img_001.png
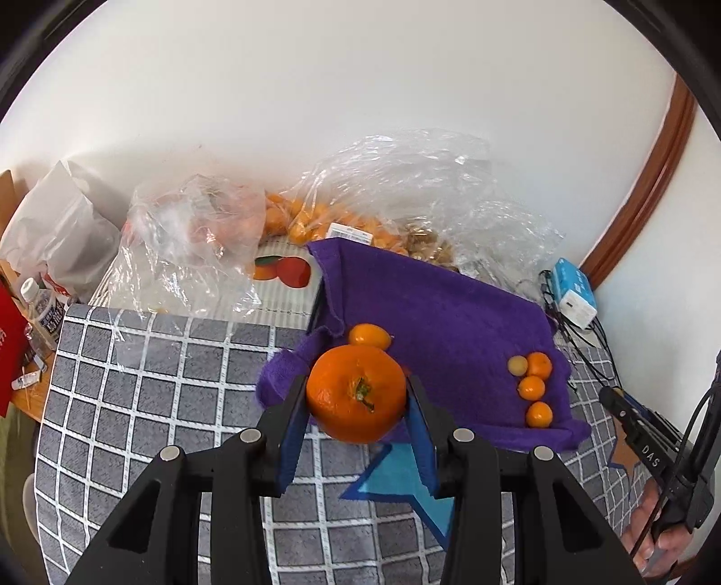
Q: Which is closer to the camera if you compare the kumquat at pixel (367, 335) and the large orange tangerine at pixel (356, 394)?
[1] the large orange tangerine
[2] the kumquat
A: [1]
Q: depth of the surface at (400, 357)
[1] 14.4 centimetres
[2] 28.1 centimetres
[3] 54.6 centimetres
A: [2]
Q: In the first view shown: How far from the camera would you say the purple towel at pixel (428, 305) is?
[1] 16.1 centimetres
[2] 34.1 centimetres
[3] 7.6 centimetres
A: [2]
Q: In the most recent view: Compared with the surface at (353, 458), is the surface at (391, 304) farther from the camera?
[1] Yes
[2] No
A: [1]
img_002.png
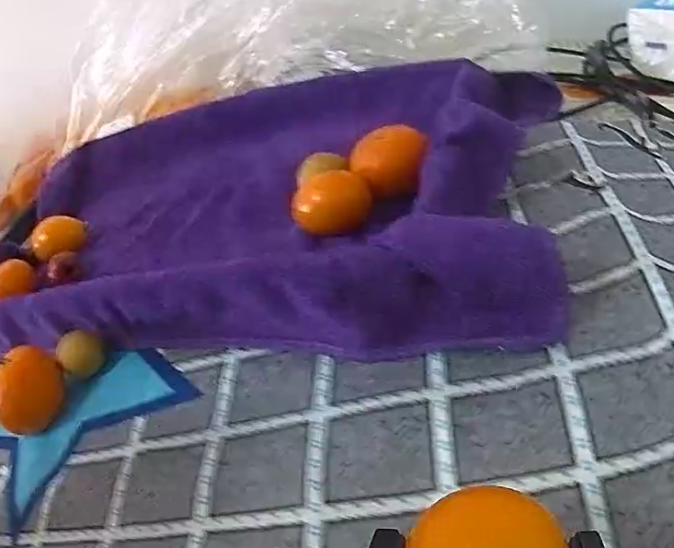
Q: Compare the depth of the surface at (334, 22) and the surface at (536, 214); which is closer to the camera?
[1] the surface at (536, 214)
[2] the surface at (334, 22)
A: [1]
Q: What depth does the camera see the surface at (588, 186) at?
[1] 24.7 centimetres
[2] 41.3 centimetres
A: [1]
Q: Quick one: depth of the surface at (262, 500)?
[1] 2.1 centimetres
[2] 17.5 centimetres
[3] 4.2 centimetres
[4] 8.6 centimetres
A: [2]
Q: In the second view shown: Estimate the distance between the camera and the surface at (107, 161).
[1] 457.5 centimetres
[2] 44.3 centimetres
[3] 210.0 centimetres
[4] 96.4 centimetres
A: [2]
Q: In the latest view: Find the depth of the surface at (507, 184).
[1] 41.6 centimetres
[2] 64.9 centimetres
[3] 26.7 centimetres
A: [3]
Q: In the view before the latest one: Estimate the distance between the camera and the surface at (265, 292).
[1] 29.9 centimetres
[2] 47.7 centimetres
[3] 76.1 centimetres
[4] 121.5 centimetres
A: [1]
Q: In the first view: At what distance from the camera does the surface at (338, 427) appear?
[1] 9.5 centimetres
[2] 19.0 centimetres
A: [1]
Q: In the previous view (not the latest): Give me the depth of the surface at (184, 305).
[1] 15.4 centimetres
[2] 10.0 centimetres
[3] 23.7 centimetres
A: [3]
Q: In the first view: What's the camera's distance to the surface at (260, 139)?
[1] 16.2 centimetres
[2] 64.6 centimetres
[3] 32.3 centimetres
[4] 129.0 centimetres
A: [3]
